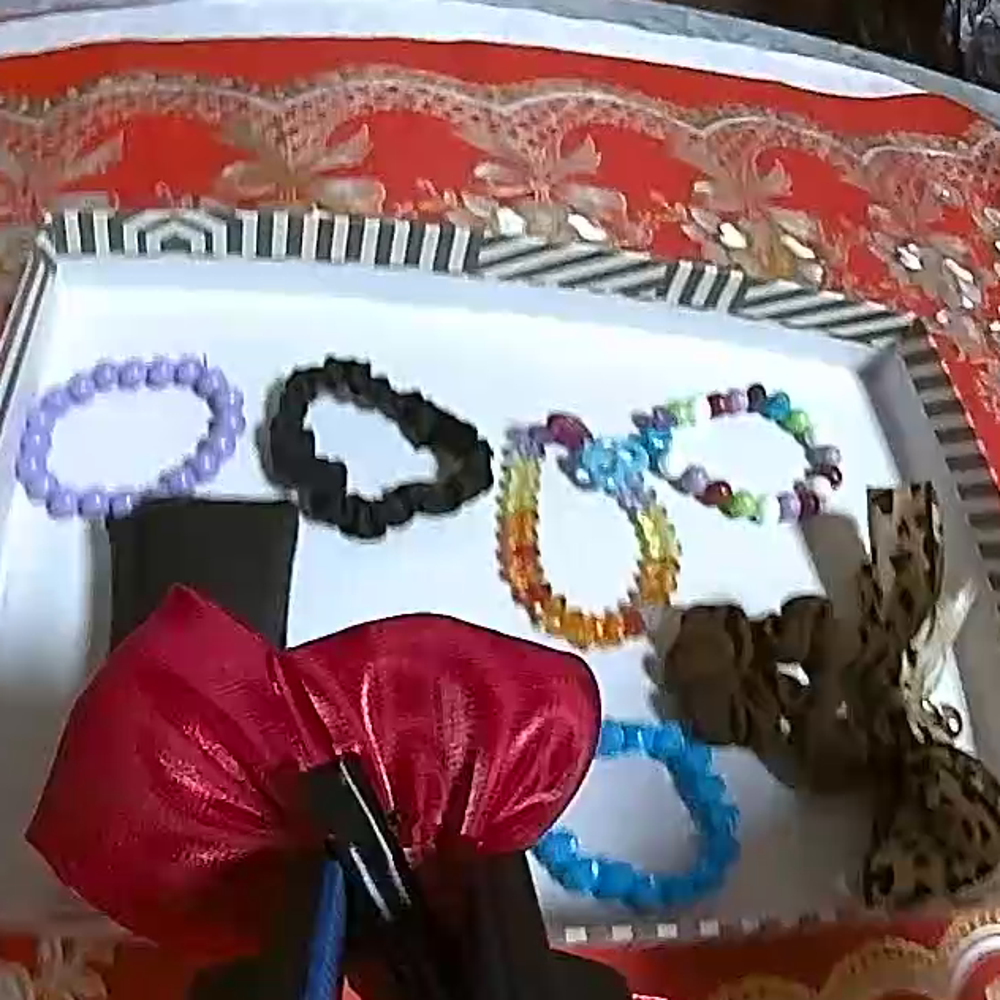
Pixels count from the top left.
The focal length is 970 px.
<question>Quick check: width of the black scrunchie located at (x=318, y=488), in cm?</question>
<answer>7 centimetres</answer>
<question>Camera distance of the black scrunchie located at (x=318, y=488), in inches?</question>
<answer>11 inches</answer>
